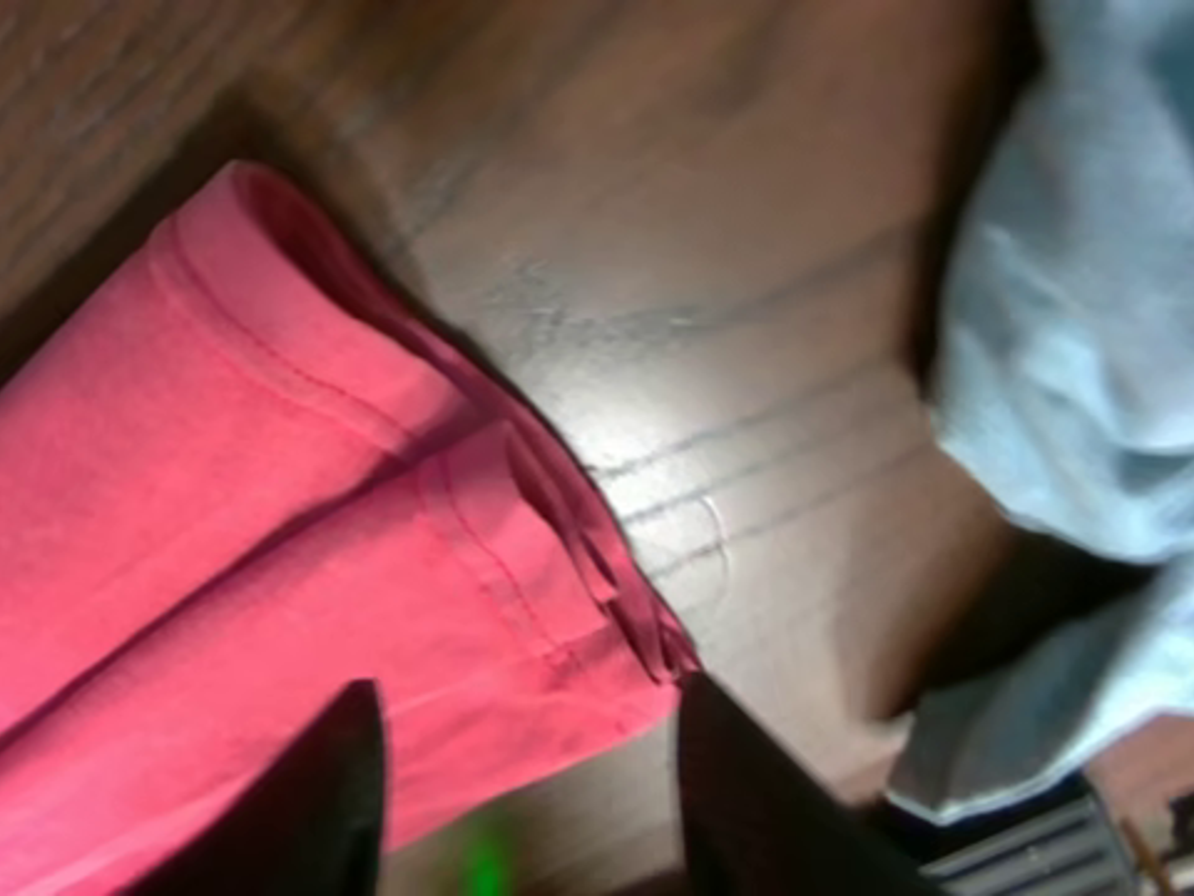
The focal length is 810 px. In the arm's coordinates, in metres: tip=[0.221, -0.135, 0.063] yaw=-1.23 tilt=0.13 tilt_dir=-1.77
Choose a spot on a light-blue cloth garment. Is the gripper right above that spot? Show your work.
Light-blue cloth garment: at (1133, 364)
Spot straight below the gripper: (482, 433)
Error right in the picture ≈ 0.096 m
Error up in the picture ≈ 0.029 m
Picture right, in the arm's axes = (cos(yaw), sin(yaw)) = (cos(-1.23), sin(-1.23)) = (0.334, -0.942)
Picture up, in the arm's axes = (-sin(yaw), cos(yaw)) = (0.942, 0.334)
Move = error right × picture right + error up × picture up = 0.096 × (0.334, -0.942) + 0.029 × (0.942, 0.334) = (0.059, -0.081) m
Target = tip + move = (0.221, -0.135) + (0.059, -0.081) = (0.280, -0.216) m
Distance to move = √(0.059² + (-0.081)²) = 0.100 m
Lined up (within 0.02 m)? 0.100 ≥ 0.02, so no
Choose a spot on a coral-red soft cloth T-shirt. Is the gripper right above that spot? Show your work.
Coral-red soft cloth T-shirt: at (252, 511)
Spot straight below the gripper: (482, 433)
Error right in the picture ≈ -0.045 m
Error up in the picture ≈ -0.010 m
Picture right, in the arm's axes = (cos(yaw), sin(yaw)) = (cos(-1.23), sin(-1.23)) = (0.334, -0.942)
Picture up, in the arm's axes = (-sin(yaw), cos(yaw)) = (0.942, 0.334)
Move = error right × picture right + error up × picture up = -0.045 × (0.334, -0.942) + (-0.010) × (0.942, 0.334) = (-0.024, 0.039) m
Target = tip + move = (0.221, -0.135) + (-0.024, 0.039) = (0.197, -0.096) m
Distance to move = √((-0.024)² + 0.039²) = 0.046 m
Lined up (within 0.02 m)? 0.046 ≥ 0.02, so no
